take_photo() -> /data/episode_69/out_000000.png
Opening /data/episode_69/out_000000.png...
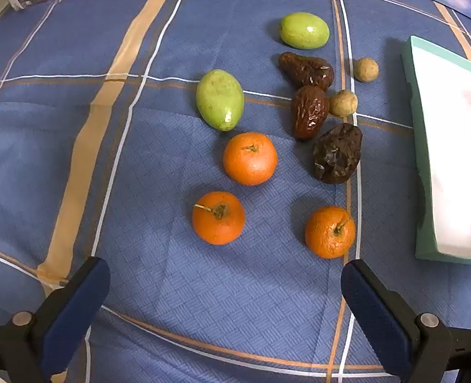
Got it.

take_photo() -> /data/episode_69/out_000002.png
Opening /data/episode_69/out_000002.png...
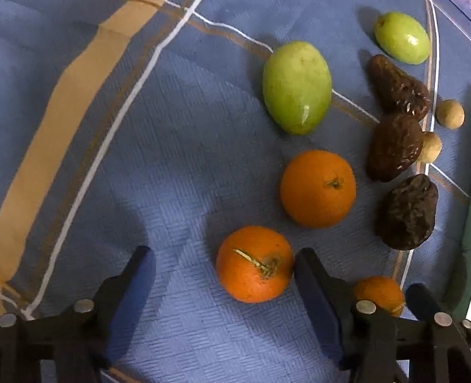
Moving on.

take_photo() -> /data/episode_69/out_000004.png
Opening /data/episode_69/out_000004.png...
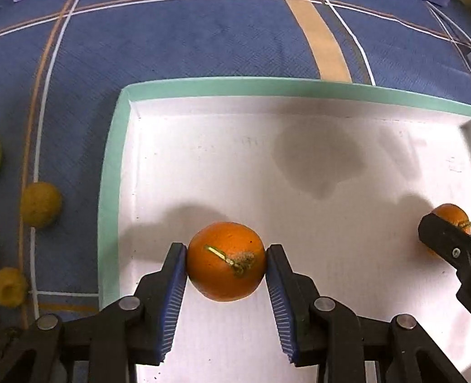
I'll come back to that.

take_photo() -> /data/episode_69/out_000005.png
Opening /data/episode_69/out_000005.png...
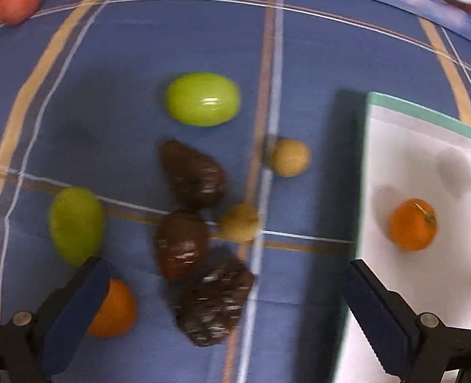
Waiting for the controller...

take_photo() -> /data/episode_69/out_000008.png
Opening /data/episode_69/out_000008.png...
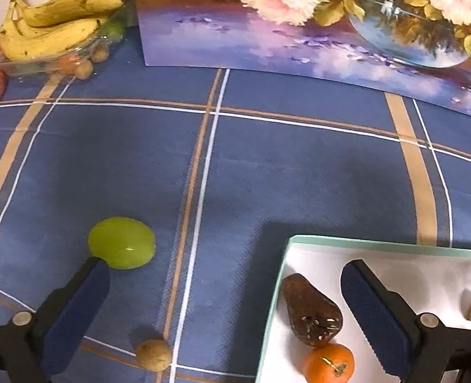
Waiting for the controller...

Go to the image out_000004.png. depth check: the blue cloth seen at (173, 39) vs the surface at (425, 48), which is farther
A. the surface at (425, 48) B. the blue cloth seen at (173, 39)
A.
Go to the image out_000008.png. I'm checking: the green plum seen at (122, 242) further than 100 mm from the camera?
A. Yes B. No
A.
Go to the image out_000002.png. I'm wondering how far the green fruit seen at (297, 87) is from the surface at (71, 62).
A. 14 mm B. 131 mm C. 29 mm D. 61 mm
B.
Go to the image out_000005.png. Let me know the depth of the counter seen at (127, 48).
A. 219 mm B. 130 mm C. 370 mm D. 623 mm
A.
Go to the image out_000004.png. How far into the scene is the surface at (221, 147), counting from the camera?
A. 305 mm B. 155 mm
B.
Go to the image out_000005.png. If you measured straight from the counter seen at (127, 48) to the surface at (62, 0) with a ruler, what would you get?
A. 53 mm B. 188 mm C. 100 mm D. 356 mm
B.
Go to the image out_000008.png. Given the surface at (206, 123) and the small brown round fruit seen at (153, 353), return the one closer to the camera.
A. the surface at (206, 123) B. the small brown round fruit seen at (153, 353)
B.
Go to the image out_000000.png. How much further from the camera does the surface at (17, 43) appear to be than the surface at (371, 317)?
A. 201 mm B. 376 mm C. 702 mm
A.
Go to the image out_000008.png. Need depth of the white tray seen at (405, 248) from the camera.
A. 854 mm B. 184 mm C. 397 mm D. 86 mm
B.
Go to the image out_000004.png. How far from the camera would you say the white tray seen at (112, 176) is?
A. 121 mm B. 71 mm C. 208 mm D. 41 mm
A.
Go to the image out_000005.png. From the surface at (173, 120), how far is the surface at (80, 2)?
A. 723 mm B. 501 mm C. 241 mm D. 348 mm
C.
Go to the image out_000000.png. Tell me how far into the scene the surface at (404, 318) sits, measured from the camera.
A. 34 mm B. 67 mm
B.
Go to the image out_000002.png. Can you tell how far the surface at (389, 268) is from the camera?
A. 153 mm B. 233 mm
A.
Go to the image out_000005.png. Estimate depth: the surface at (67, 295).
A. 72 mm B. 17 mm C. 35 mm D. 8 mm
A.
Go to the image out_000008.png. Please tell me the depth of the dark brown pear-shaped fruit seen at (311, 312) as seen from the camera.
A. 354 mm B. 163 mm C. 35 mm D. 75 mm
B.
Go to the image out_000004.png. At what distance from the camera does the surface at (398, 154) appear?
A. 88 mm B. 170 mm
B.
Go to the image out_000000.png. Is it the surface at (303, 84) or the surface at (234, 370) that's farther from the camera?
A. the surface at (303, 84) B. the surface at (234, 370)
A.
